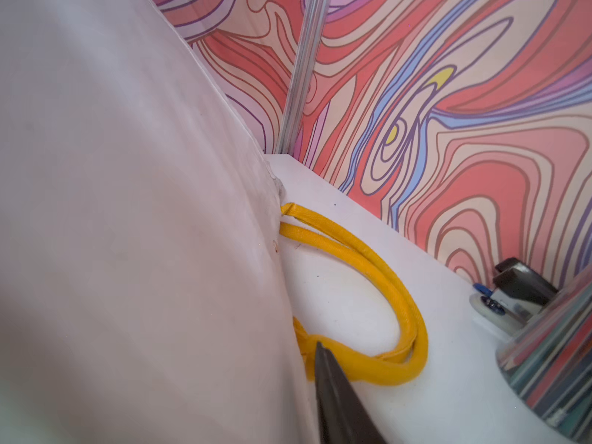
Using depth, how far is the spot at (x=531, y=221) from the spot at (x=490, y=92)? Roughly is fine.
18 centimeters
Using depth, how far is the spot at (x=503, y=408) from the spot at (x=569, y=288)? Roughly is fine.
11 centimeters
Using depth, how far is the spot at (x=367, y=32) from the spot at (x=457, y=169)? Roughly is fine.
30 centimeters
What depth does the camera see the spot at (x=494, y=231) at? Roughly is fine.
38 centimeters
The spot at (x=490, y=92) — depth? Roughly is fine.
37 centimeters
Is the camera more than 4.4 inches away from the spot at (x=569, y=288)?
yes
